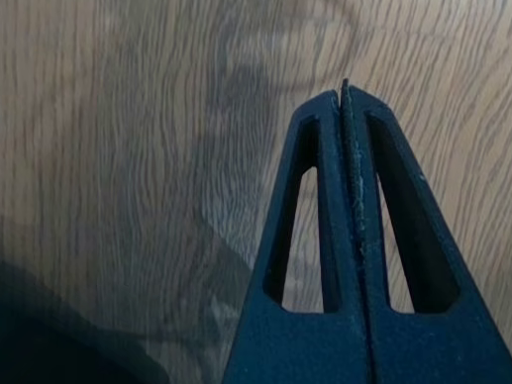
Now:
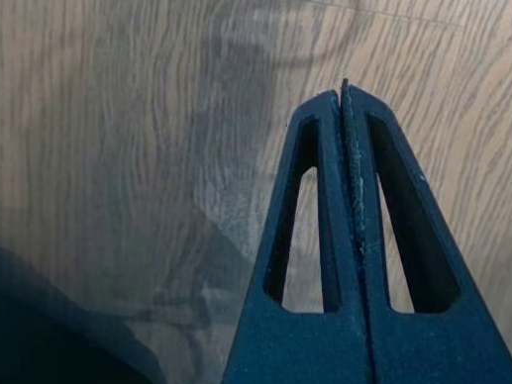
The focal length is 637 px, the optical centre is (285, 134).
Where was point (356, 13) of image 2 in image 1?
[355, 30]
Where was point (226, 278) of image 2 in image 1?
[233, 292]
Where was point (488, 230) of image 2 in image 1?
[491, 238]
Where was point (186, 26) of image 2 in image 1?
[193, 44]
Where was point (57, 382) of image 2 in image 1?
out of view
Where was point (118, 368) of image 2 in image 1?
[129, 383]
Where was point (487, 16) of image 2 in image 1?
[483, 29]
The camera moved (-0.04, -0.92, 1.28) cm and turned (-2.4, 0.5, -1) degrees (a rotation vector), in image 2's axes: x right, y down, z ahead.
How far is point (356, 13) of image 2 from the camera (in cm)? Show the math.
In image 1: (355, 30)
Lens distortion: small
With the camera's turn undone = (355, 30) rotated by (2.4, -0.5, 1) degrees = (352, 4)
Disparity in y = 4 - 13 = -9 px, too small to triangulate
Estimated depth ≈ 42.0 cm
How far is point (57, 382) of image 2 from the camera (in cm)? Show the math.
In image 1: out of view, so can't triangulate
Estimated depth ≈ 44.7 cm
